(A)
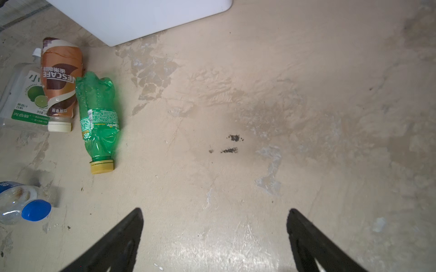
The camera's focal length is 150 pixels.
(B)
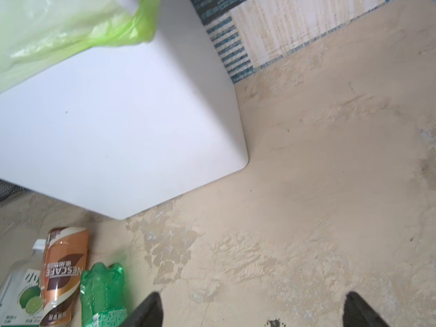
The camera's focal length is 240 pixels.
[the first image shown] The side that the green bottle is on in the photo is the left.
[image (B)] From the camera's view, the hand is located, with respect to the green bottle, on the right.
